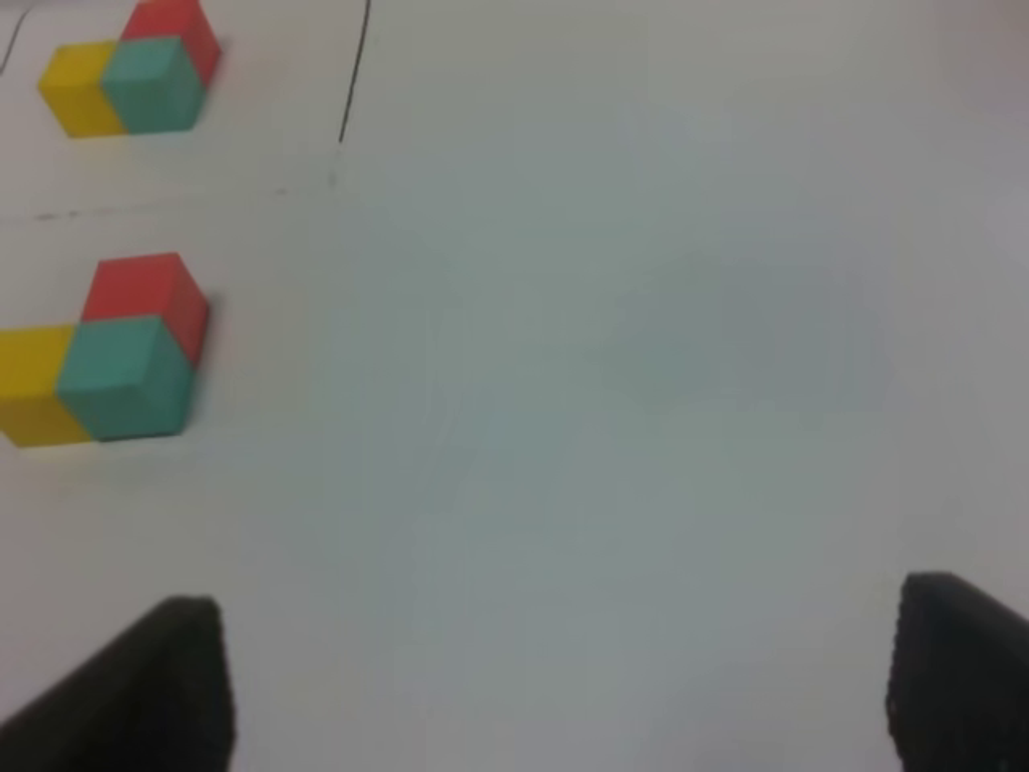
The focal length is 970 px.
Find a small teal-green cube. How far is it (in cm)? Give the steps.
Pixel: (126, 373)
Edge pixels: (59, 384), (192, 371)
Apparent size = √((192 − 59)² + (384 − 371)²) = 134 px
Real size ≈ 5.9 cm
Distance from the camera = focal length × real size ÷ apparent size = 970 × 5.9 ÷ 134 = 42.7 cm
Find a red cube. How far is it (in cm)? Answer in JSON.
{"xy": [151, 285], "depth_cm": 46.1}
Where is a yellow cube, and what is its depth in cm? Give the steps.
Pixel: (69, 84)
Edge pixels: (76, 45), (84, 135)
Apparent size = √((84 − 76)² + (135 − 45)²) = 90 px
Real size ≈ 5.3 cm
Distance from the camera = focal length × real size ÷ apparent size = 970 × 5.3 ÷ 90 = 57.1 cm
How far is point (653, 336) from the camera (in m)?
0.46
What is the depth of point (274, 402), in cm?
46.5
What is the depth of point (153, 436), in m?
0.46
